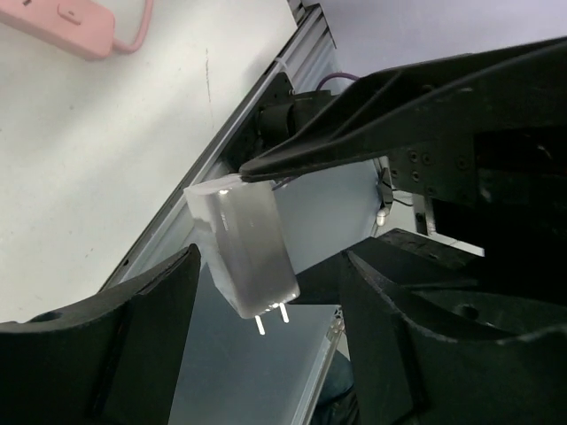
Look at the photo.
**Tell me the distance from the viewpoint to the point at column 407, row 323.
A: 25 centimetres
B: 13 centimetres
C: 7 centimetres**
C: 7 centimetres

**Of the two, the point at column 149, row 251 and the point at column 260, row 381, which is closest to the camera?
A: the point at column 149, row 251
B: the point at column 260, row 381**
A: the point at column 149, row 251

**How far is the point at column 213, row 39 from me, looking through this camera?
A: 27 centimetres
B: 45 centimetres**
B: 45 centimetres

